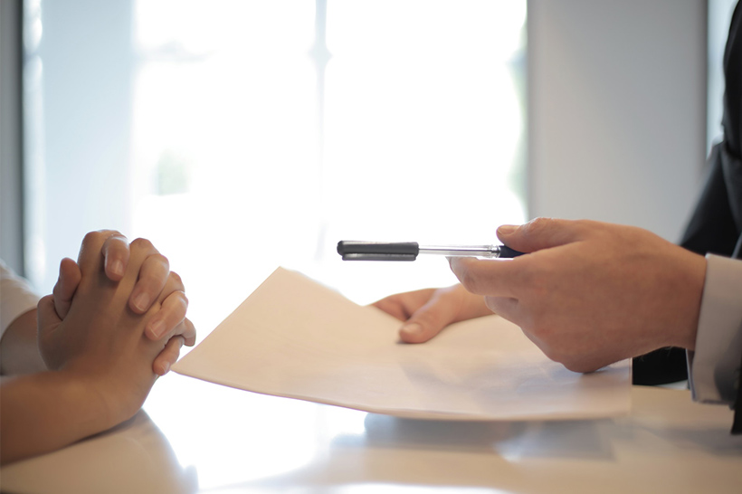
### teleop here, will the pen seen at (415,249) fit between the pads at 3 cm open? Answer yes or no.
Yes

